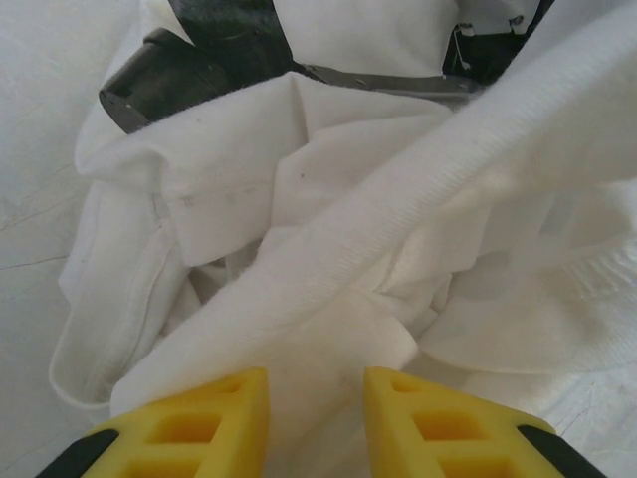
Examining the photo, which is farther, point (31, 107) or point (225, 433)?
point (31, 107)

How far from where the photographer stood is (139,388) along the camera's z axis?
7.5cm

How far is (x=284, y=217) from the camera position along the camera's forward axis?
13.8 centimetres

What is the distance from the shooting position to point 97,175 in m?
0.128

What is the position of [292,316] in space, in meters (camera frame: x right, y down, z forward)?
(-0.004, 0.015, 0.075)

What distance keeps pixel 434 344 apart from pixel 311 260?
70 mm

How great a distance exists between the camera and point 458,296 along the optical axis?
5.12 inches

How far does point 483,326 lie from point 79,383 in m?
0.152

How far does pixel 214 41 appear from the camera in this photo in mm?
144

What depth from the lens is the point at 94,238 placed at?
0.506 feet

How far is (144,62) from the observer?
13.3 cm

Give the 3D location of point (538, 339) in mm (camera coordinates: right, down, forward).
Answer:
(60, 26, 103)

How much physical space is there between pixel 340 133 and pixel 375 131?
12 millimetres

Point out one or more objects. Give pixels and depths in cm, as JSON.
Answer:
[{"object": "shirt", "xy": [348, 229], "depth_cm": 7.0}]

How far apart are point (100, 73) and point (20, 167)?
0.060m

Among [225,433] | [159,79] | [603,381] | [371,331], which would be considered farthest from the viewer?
[603,381]

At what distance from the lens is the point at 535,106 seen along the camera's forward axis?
63 mm

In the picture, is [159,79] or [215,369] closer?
[215,369]
